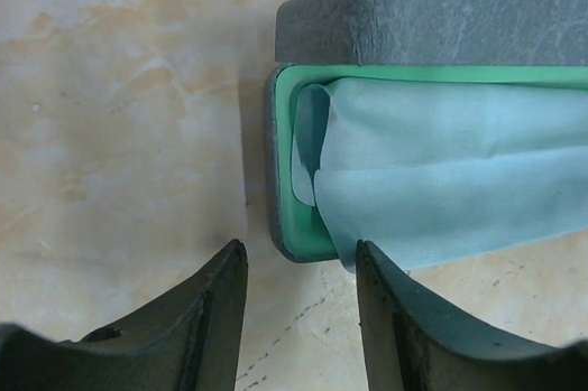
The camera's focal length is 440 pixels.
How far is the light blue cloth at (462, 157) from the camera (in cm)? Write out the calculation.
Real size ≈ 6.5 cm
Edges: (462, 84), (462, 257)
Apparent size = 257 − 84 = 173 px
Depth = focal length × real size / apparent size = 440 × 6.5 / 173 = 16.5 cm
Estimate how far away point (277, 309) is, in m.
0.162
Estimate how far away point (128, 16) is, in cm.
14.1
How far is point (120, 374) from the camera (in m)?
0.049
